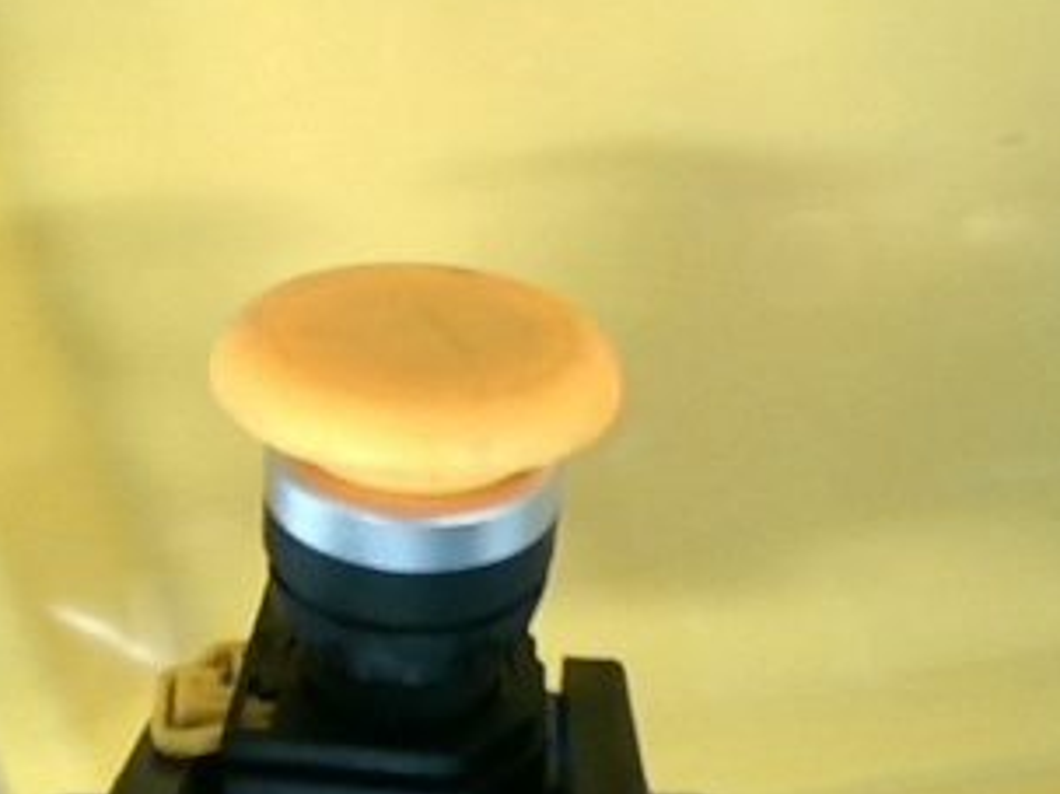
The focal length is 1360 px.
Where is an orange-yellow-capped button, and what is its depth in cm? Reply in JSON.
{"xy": [404, 379], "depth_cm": 12.7}
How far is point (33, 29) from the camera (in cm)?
19.0
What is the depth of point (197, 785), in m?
0.135
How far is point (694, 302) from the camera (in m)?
0.207
